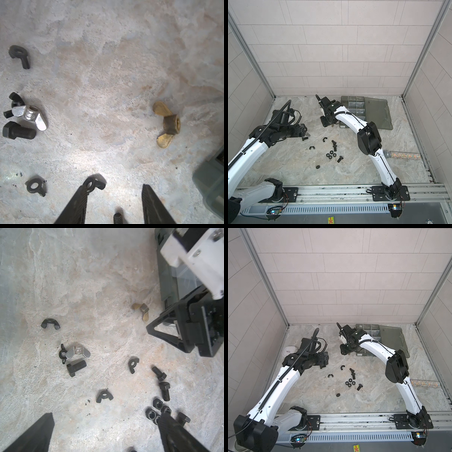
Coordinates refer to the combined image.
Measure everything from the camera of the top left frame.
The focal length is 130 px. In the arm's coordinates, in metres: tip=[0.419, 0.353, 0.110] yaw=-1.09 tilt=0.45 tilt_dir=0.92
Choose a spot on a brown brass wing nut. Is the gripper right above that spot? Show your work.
Brown brass wing nut: pixel (167, 124)
Spot straight below the gripper: (125, 152)
Offset right in the image ≈ 0.053 m
Offset up in the image ≈ 0.042 m
Image right, in the arm's axes = (cos(yaw), sin(yaw)) = (cos(-1.09), sin(-1.09)) = (0.462, -0.887)
Image up, in the arm's axes = (-sin(yaw), cos(yaw)) = (0.887, 0.462)
Move = offset right × image right + offset up × image up = 0.053 × (0.462, -0.887) + 0.042 × (0.887, 0.462) = (0.062, -0.028) m
Target = tip + move = (0.419, 0.353) + (0.062, -0.028) = (0.481, 0.325) m
Length of the move = √(0.062² + (-0.028)²) = 0.068 m
Lined up (within 0.02 m)? 0.068 ≥ 0.02, so no
